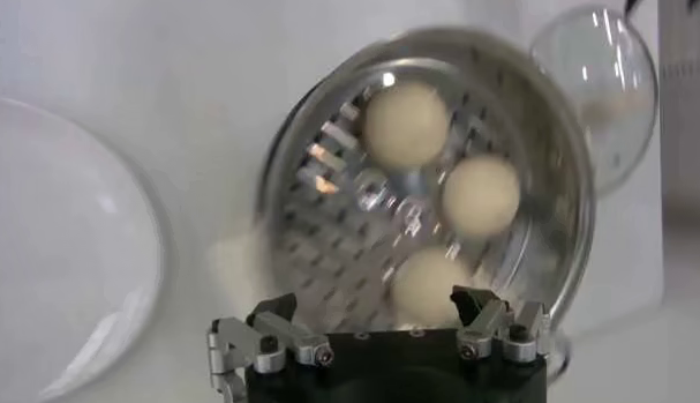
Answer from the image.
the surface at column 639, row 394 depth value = 492mm.
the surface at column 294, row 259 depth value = 340mm.
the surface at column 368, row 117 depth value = 332mm.
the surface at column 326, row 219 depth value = 346mm.
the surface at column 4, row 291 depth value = 401mm.
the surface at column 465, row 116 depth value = 374mm.
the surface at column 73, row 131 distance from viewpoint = 390mm.
